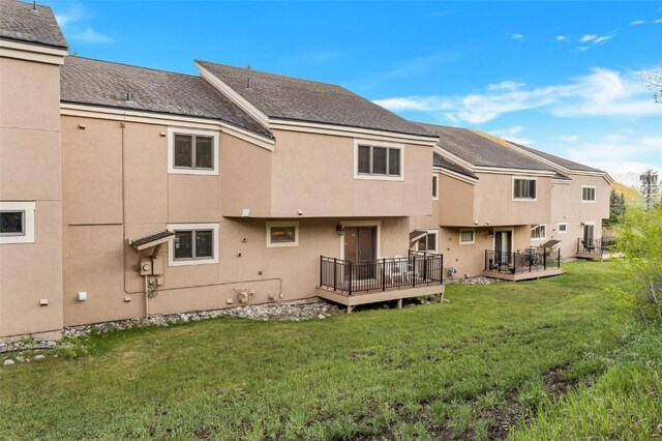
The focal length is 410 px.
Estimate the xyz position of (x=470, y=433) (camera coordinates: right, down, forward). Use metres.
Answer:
(1.46, 2.23, 4.29)

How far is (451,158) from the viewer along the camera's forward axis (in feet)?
66.0

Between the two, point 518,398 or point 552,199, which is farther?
point 552,199

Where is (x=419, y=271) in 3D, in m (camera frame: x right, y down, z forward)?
(3.34, 1.93, 15.40)

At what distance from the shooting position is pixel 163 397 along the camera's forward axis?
6156 millimetres

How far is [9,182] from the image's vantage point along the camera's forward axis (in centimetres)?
836

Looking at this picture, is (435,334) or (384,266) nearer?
(435,334)

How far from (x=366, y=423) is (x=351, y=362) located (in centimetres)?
269

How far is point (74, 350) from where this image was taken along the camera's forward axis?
27.7 ft

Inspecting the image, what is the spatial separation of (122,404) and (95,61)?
40.1 feet

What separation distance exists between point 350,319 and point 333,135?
18.5 feet

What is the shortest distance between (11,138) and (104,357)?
4.89m

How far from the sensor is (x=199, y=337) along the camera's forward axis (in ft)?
31.7

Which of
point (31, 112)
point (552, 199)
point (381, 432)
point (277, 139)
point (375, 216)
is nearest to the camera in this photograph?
point (381, 432)

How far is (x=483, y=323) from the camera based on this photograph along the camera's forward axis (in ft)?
34.8

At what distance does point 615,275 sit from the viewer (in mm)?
19609

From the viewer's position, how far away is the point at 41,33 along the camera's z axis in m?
8.88

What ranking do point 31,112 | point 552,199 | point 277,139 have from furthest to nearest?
point 552,199
point 277,139
point 31,112

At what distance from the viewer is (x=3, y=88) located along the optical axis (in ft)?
27.1

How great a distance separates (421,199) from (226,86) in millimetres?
7978

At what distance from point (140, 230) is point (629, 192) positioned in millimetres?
11783

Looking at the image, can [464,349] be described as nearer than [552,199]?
Yes

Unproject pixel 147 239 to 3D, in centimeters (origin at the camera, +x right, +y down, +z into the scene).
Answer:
(-487, 51, 1080)
